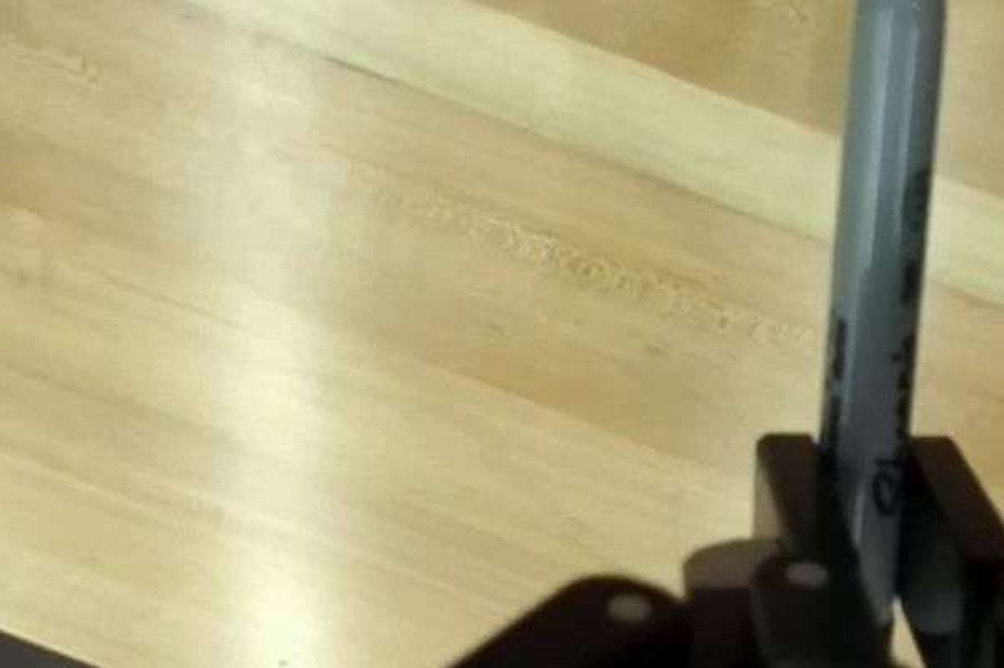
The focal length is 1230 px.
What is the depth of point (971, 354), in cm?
32.1
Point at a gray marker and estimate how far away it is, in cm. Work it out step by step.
Position in the image: (890, 123)
Opposite edges: (832, 279), (921, 287)
Apparent span = √((921 − 832)² + (287 − 279)²) = 89 px
Real span ≈ 1.1 cm
Depth = focal length × real span / apparent span = 1230 × 1.1 / 89 = 15.2 cm
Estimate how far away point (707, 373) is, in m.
0.34
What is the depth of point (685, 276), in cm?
32.6
